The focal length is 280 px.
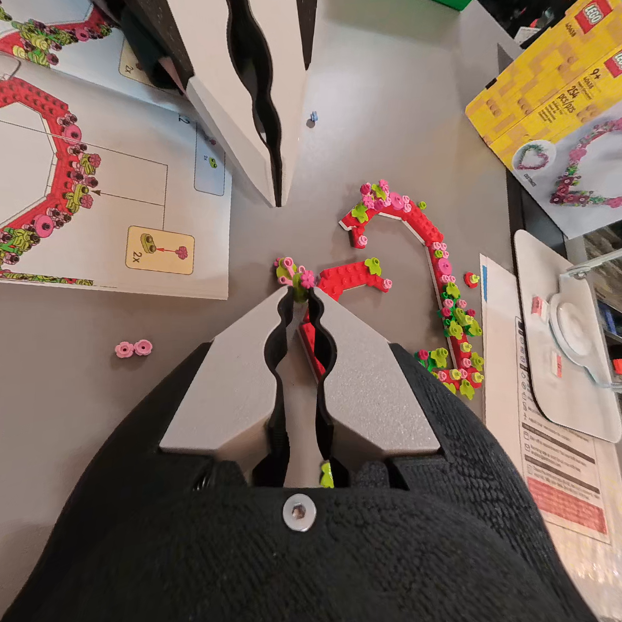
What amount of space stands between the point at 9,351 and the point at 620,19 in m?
0.531

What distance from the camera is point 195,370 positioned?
0.084 metres

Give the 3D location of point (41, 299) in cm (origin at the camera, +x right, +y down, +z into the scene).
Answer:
(-12.0, -0.5, 12.3)

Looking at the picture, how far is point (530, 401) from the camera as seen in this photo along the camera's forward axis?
0.891 feet

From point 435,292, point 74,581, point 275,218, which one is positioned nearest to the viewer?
point 74,581

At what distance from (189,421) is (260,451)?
1.9cm

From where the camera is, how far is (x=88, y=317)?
0.424 feet

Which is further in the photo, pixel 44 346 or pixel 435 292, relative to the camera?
pixel 435 292

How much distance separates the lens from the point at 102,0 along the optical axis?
0.508ft

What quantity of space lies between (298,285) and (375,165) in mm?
176

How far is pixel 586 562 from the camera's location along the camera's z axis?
9.46 inches

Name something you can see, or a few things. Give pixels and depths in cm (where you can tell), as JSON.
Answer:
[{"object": "pink flower", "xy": [305, 281]}, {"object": "yellow Lego box", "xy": [568, 86], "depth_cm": 32.1}]

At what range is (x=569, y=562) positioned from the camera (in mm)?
230

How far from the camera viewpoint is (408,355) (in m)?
0.092

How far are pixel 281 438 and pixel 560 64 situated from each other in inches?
18.28

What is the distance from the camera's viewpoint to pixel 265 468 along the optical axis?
0.147 metres

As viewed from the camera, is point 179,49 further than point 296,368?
No

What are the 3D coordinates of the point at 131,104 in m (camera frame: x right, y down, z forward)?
(-0.104, -0.120, 0.164)
